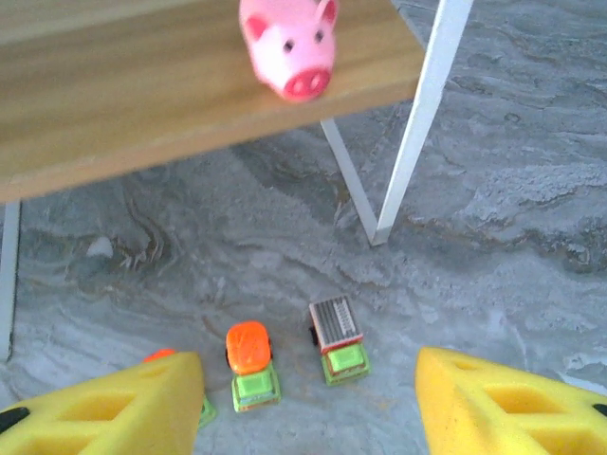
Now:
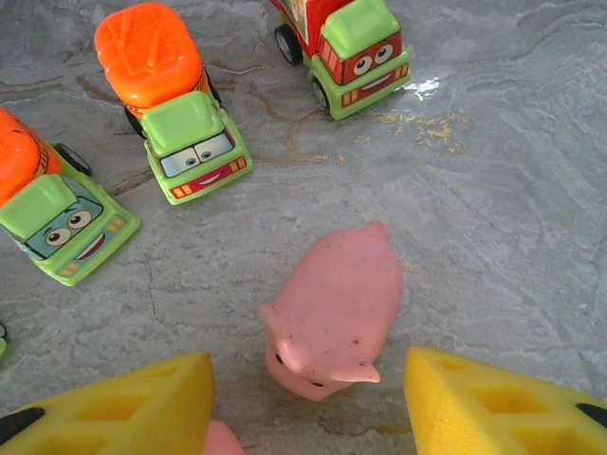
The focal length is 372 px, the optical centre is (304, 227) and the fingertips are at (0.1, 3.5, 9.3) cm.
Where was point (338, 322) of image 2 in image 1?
out of view
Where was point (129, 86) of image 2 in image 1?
[237, 364]
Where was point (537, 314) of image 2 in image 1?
out of view
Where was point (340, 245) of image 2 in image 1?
out of view
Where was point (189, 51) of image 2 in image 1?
[265, 349]
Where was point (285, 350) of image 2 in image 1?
out of view
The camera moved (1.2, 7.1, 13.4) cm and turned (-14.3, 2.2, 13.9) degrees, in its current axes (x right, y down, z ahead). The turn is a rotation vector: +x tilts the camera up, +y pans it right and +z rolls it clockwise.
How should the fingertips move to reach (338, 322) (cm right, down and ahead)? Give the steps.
In image 1: out of view, so can't triangulate
Depth by eye ≈ 8.9 cm
Right of the camera = (x − centre x) × depth ÷ focal length = (338 − 304) × 8.9 ÷ 372 = 0.8 cm
Down from the camera = (y − centre y) × depth ÷ focal length = (322 − 227) × 8.9 ÷ 372 = 2.3 cm
From the fingertips = (right, down, depth) − fingertips = (0.8, 2.3, 8.9) − (0.1, 3.5, 9.3) = (0.7, -1.2, -0.4) cm
Would closing now pinch that exact spot? maybe
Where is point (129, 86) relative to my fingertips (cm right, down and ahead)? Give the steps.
In image 1: (237, 364)
Lens distortion: small
Corrected for the turn = (237, 364) rotated by (14.3, -2.2, -13.9) degrees = (249, 280)
Parallax in y = 280 − 86 = 194 px
Pixels from centre = 280 − 227 = 53 px
Depth = (focal length × move down − pixels from centre × move ahead) ÷ parallax = (372 × 7.1 − 53 × 13.4) ÷ 194 = (2641.2 − 710.2) ÷ 194 = 1931 ÷ 194 = 10.0 cm
Right of the camera = (x − centre x) × depth ÷ focal length = (129 − 304) × 10.0 ÷ 372 = -4.7 cm
Down from the camera = (y − centre y) × depth ÷ focal length = (86 − 227) × 10.0 ÷ 372 = -3.8 cm
From the fingertips = (right, down, depth) − fingertips = (-4.7, -3.8, 10.0) − (0.1, 3.5, 9.3) = (-4.8, -7.3, 0.7) cm
Would closing now pinch that exact spot? no
